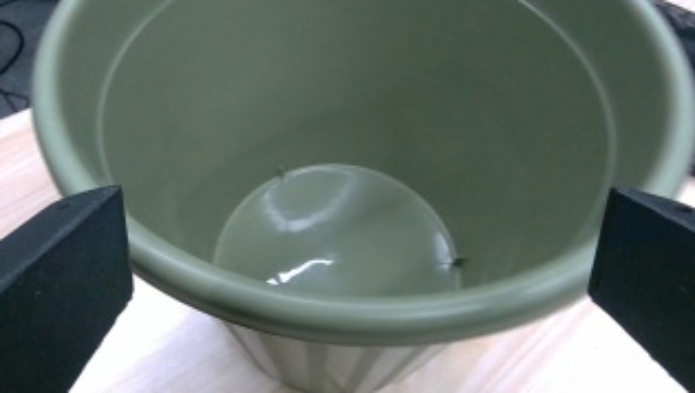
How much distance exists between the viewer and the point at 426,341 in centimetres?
12.8

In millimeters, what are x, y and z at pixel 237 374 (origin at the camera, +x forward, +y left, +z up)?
(288, 66, -106)

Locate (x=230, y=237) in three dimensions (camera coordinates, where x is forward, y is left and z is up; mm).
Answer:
(268, 66, -23)

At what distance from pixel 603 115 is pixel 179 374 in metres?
0.26

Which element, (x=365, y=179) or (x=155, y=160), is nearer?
(x=155, y=160)

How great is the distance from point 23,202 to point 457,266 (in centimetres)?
31.2

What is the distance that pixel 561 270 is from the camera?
126 mm

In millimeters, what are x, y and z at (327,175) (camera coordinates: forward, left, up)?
(289, 12, 13)

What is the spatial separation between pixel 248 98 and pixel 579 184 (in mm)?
165

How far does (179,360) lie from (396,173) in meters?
0.17

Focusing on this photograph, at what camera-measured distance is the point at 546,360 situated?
30.4 centimetres

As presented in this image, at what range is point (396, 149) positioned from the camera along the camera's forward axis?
282mm

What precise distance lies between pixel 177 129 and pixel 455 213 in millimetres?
154

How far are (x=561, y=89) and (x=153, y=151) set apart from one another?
18.7 cm

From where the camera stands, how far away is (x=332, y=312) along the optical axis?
125 mm

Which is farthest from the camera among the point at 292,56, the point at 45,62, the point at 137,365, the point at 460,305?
the point at 137,365

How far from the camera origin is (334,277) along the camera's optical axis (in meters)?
0.27

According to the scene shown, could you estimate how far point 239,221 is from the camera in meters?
0.27

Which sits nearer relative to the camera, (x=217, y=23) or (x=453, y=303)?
(x=453, y=303)

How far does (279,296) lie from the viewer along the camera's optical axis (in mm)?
126

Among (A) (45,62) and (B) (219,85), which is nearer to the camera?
(A) (45,62)

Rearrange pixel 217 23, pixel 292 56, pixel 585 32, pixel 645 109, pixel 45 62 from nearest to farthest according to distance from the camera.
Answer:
1. pixel 45 62
2. pixel 645 109
3. pixel 585 32
4. pixel 217 23
5. pixel 292 56

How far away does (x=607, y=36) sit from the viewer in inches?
7.93
